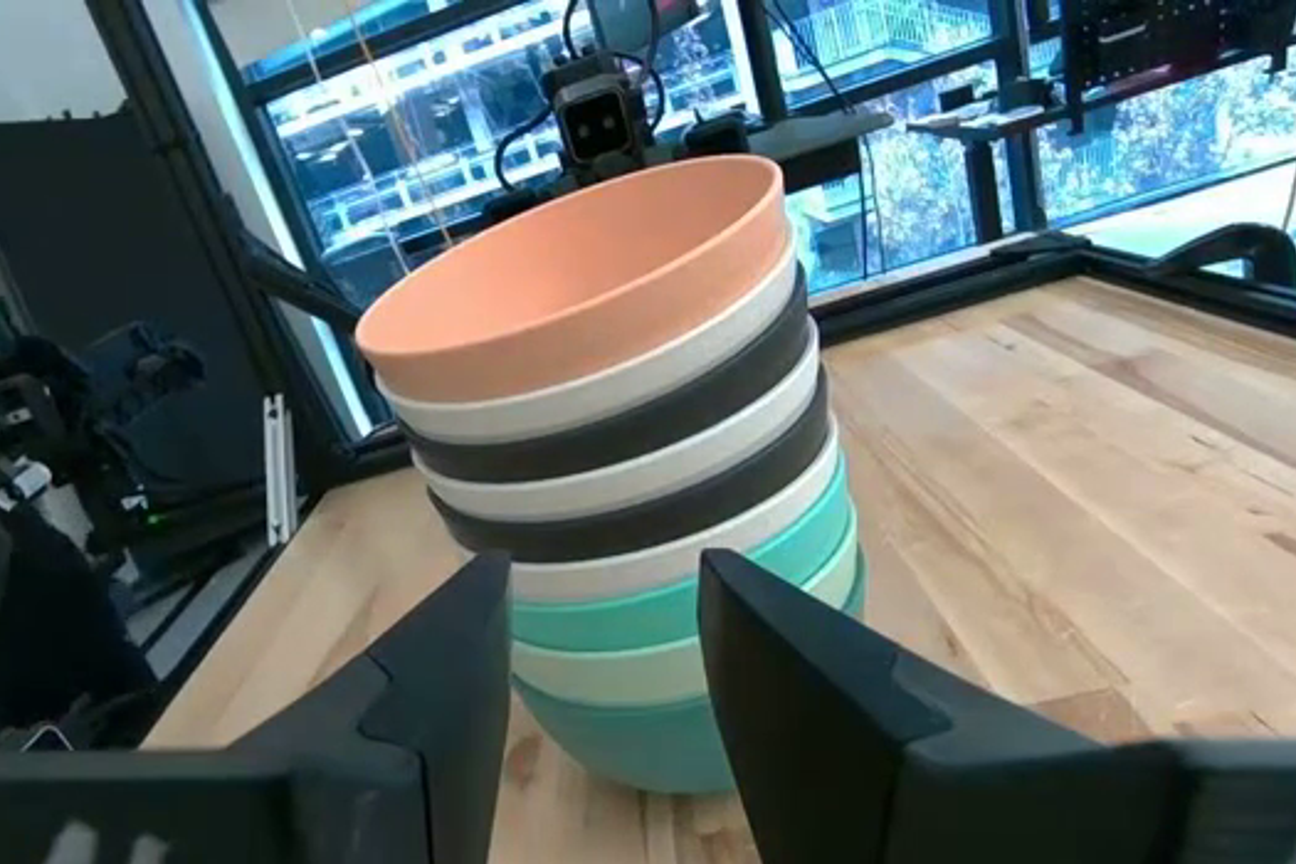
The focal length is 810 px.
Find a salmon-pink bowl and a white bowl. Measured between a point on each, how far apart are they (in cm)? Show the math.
Salmon-pink bowl: at (618, 307), depth ≈ 20.9 cm
White bowl: at (514, 418), depth ≈ 22.7 cm
Difference across the image ≈ 3.9 cm
Depth difference = 22.7 − 20.9 = 1.8 cm
Total distance = √(difference across the image² + depth difference²) = √(3.9² + 1.8²) = 4.3 cm
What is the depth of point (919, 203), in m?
3.51
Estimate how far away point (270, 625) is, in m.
0.58
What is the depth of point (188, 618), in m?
0.63
